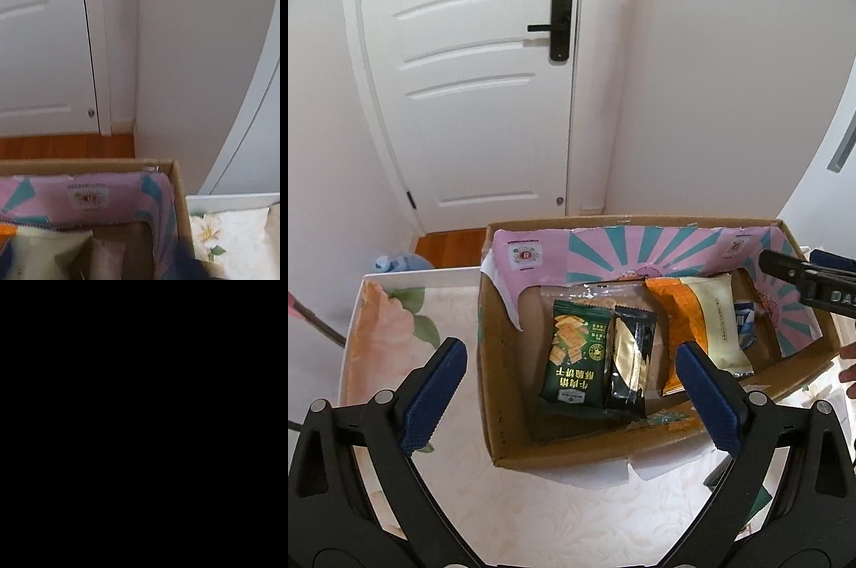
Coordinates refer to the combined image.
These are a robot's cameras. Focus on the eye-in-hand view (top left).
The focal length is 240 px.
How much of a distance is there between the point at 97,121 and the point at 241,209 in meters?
1.07

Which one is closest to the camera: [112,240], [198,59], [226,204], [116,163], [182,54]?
[116,163]

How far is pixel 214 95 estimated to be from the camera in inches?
8.90

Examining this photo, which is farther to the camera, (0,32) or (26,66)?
(26,66)

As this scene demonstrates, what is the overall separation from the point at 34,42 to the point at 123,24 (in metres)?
0.37

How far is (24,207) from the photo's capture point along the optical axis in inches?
6.69

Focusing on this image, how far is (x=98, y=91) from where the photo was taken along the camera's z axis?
1082 mm

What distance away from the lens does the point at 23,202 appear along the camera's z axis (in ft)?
0.54

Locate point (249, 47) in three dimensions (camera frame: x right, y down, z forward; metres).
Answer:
(0.083, -0.070, 0.150)

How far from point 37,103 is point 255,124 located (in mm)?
1106

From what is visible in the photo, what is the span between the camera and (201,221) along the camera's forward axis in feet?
0.74

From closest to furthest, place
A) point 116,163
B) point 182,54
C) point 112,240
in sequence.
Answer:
point 116,163 → point 112,240 → point 182,54

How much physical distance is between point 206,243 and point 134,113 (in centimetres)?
104.4

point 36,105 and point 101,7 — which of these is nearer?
point 101,7

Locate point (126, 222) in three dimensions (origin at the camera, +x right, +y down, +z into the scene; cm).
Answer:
(-1.1, 7.6, 20.8)

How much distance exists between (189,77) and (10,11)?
811 mm

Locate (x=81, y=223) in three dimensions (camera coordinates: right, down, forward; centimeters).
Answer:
(-5.1, 7.5, 19.6)

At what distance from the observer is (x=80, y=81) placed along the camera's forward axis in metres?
1.03

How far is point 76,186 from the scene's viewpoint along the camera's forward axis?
0.15 m

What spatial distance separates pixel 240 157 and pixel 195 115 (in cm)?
8.6

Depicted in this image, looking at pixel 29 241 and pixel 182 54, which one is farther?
pixel 182 54

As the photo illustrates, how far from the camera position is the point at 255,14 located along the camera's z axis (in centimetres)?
13.3

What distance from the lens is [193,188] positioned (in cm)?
28.6
